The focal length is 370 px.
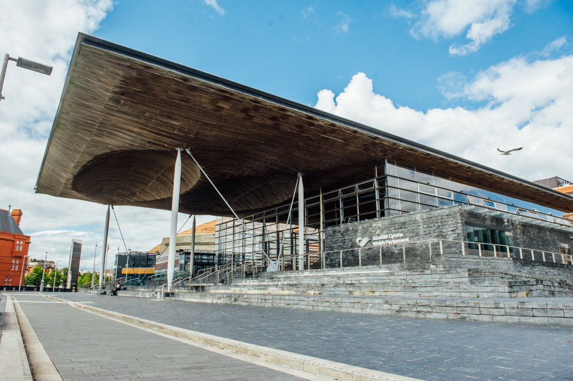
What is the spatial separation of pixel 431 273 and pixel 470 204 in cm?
1832

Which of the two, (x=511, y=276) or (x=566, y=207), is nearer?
(x=511, y=276)

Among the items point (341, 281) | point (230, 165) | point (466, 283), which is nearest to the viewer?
point (466, 283)

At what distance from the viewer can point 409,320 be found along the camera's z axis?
805cm

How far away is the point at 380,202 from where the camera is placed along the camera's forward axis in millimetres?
24891

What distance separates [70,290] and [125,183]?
3550cm

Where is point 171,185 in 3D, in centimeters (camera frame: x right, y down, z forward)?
(-952, -43, 3056)

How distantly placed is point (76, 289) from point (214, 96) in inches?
2225

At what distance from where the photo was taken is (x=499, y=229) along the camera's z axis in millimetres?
22422

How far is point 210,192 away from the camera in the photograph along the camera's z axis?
32750 millimetres

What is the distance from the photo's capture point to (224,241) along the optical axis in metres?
43.2

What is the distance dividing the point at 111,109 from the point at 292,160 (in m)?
11.1

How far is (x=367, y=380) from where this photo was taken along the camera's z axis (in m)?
3.58

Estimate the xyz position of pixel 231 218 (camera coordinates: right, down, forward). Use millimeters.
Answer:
(-6300, 3166, 42656)

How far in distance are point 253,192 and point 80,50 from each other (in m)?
20.6

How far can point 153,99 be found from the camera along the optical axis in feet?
56.3

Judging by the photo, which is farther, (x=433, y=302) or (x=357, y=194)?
(x=357, y=194)

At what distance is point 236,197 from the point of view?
34.4 m

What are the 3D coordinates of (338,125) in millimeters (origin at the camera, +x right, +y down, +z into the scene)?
(2768, -3449, 19562)

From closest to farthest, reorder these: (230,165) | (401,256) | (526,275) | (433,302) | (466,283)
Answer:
(433,302) < (466,283) < (526,275) < (401,256) < (230,165)

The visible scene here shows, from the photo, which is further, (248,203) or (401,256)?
(248,203)

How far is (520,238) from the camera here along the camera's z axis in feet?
79.2

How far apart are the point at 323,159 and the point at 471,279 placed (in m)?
14.6
